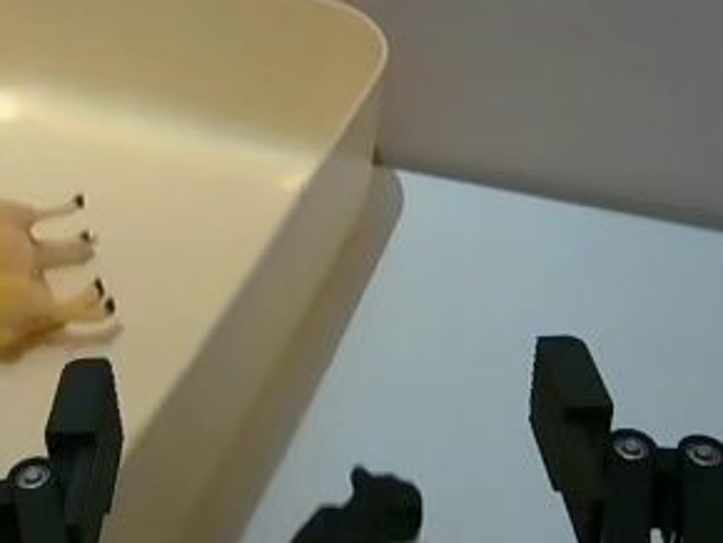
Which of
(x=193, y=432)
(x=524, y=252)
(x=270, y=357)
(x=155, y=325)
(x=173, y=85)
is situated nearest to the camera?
(x=193, y=432)

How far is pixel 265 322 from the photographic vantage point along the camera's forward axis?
306mm

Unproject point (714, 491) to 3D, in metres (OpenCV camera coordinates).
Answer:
(0.052, 0.032, 0.152)

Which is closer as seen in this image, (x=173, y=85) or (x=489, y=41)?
(x=489, y=41)

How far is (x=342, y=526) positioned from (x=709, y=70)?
216mm

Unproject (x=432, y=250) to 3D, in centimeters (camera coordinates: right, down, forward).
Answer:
(2.8, -0.9, 40.1)

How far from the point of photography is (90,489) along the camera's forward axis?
6.11 inches

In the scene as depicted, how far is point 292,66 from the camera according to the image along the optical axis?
411 millimetres

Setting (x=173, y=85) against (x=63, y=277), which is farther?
(x=173, y=85)

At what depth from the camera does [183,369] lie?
243 millimetres

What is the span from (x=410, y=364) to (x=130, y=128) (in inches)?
7.26

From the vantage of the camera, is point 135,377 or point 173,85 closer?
point 135,377

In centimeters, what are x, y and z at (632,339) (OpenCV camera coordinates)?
(9.8, 2.4, 37.0)

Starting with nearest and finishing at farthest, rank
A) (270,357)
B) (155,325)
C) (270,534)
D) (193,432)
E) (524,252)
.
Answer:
1. (193,432)
2. (270,534)
3. (270,357)
4. (155,325)
5. (524,252)

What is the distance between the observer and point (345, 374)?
352 mm

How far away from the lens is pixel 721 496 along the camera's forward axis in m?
0.151

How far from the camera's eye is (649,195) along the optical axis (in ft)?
1.362

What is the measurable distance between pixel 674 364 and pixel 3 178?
0.288 metres

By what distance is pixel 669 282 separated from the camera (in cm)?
39.1

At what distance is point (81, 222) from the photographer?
0.407m

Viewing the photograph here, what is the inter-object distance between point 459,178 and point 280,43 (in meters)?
0.100

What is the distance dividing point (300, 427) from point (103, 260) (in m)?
0.115
